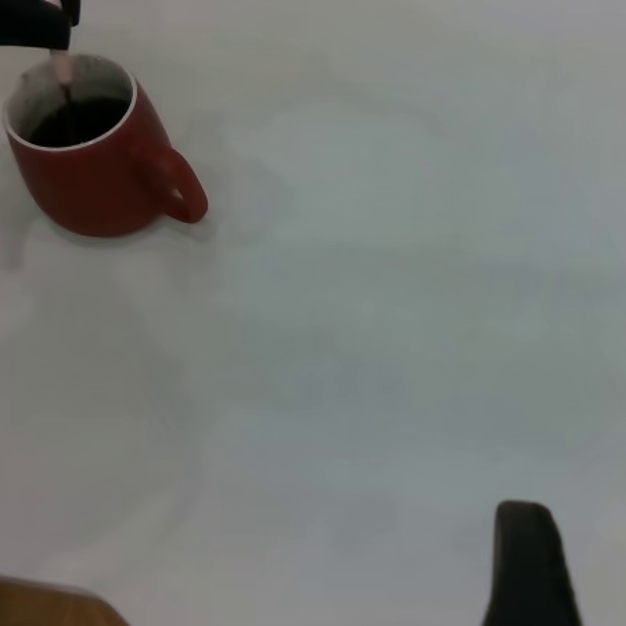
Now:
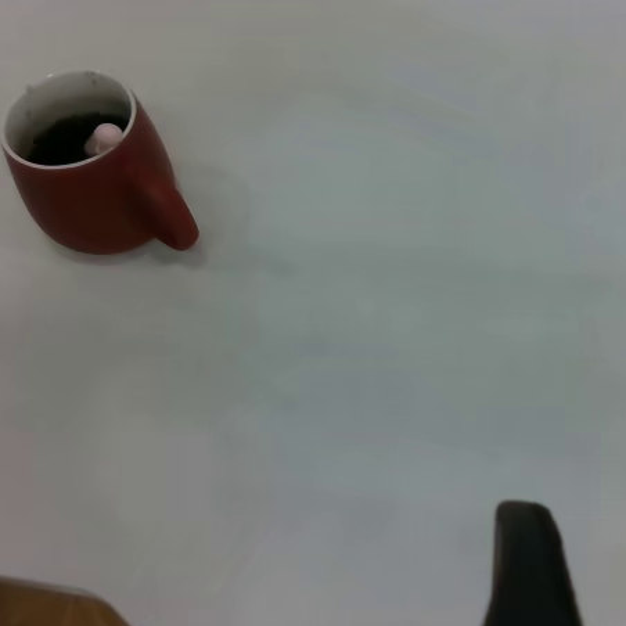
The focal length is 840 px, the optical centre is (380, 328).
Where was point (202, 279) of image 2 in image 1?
[206, 267]
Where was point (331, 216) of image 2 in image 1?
[338, 203]
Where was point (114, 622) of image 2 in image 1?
[115, 619]
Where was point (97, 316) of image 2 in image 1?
[98, 305]
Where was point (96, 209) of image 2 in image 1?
[96, 195]
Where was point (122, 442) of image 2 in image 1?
[123, 434]
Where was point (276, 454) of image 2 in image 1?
[281, 448]
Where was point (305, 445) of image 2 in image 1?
[311, 438]
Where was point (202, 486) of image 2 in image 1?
[206, 480]
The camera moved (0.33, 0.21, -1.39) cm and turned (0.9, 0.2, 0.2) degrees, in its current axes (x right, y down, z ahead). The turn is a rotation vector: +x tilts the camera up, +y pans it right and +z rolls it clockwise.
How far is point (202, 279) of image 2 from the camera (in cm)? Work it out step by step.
Same point in image 1: (206, 267)
Lens distortion: small
Without the rotation = (206, 267) rotated by (-0.9, -0.2, -0.2) degrees = (203, 281)
Shift in y = 281 − 279 = 2 px, too small to triangulate
Estimated depth ≈ 56.5 cm
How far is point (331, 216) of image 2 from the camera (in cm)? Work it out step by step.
Same point in image 1: (338, 203)
Lens distortion: small
Without the rotation = (338, 203) rotated by (-0.9, -0.2, -0.2) degrees = (335, 217)
Shift in x = 335 − 331 = 4 px, too small to triangulate
Estimated depth ≈ 59.0 cm
